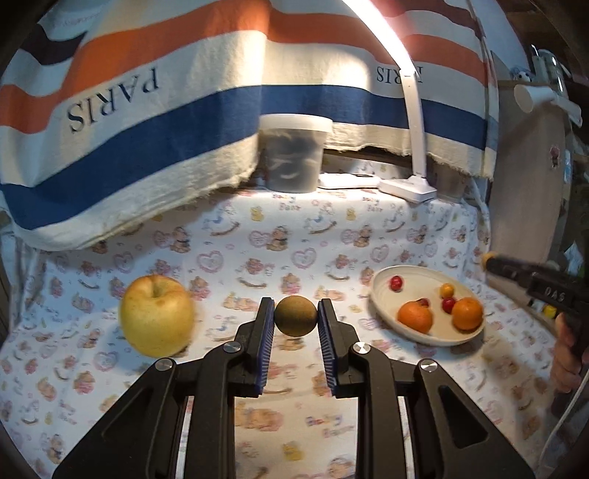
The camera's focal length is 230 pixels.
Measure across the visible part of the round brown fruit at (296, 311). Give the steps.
True span: about 2.3 cm
Edges: (293, 337), (298, 295)
Span in the image = sqrt((298 - 293)^2 + (337 - 295)^2) = 42 px
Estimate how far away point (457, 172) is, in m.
0.355
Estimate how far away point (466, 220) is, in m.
0.385
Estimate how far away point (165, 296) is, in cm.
19.1
